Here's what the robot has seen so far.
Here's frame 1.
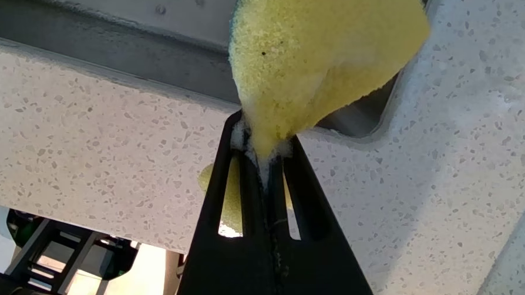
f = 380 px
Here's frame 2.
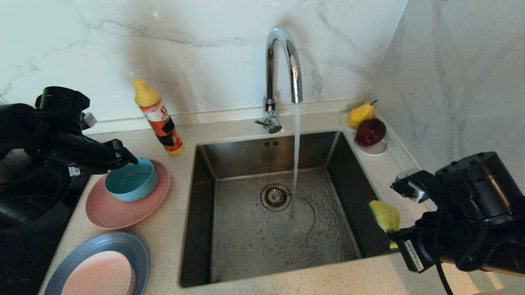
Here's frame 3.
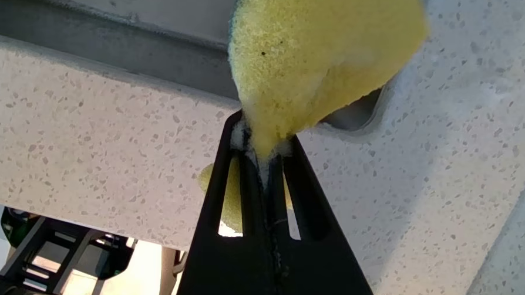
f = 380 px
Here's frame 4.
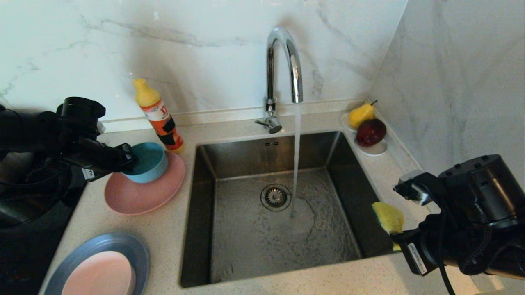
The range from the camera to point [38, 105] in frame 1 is 212 millimetres.
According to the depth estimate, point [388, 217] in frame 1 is 249 millimetres from the camera.
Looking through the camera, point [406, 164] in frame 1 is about 239 millimetres away.
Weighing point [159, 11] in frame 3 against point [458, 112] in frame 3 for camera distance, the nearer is point [458, 112] in frame 3.
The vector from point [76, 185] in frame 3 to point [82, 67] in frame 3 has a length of 75 millimetres.
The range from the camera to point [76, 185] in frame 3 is 227 millimetres.
